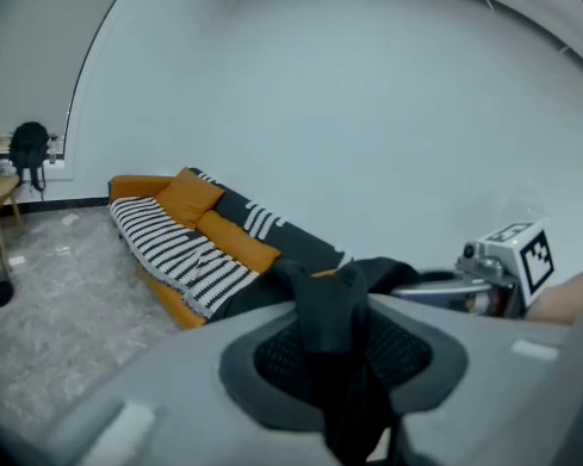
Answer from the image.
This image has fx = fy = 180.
Tell me how far it is between the spot at [333, 44] and the spot at [261, 228]. Answer in cm.
130.2 centimeters.
Tell me how far it is between the spot at [306, 182] and the spot at [280, 112]. Answer in cm.
51.7 centimeters.
Tell me how far it is between the spot at [179, 244] and the spot at [191, 116]. Answer in cm.
128.2 centimeters.
Is the spot at [191, 116] nearer the camera than the spot at [306, 182], or is it the reverse?
The spot at [306, 182].
Distance of the spot at [261, 228] from the lens? Answer in cm.
116.3 centimeters.
What is the range offset of the spot at [209, 169] behind the spot at [179, 244]? Answer in cm.
41.8 centimeters.
Give me the depth of the spot at [280, 112]. Answer in cm.
103.9 centimeters.
How far does the spot at [333, 44] lie from the point of view of this shot? Answer in cm.
77.3 centimeters.
